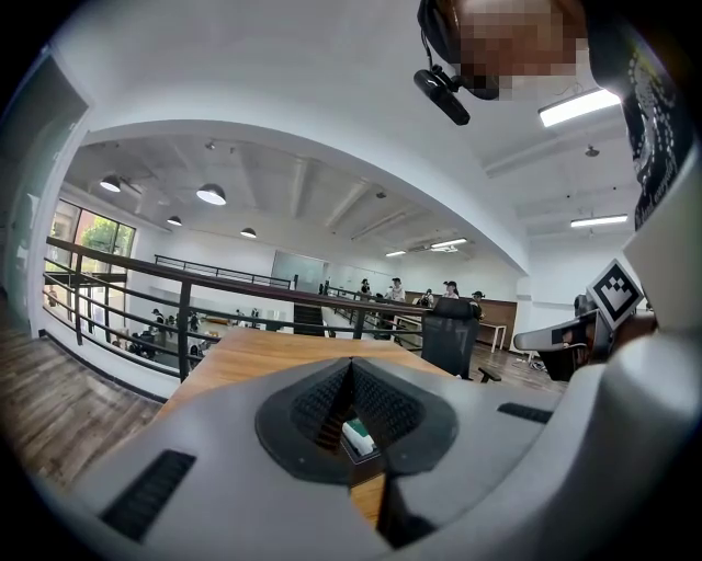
Of the spot at pixel (x=459, y=187) and the spot at pixel (x=301, y=194), the camera is closer to the spot at pixel (x=459, y=187).
The vector from the spot at pixel (x=301, y=194) to the spot at pixel (x=405, y=209) has a length of 9.9 feet.
The camera is separated from the spot at pixel (x=378, y=273) by 22.3 feet.
Seen from the camera, the spot at pixel (x=303, y=232) lies at a depth of 20.3 feet.
In this image, the depth of the spot at pixel (x=461, y=175) is roughly 5.9 feet.
The scene depth at the spot at pixel (x=377, y=255) is 22.1 feet.
From where the picture was taken, the spot at pixel (x=405, y=209) is about 13.5 feet away.
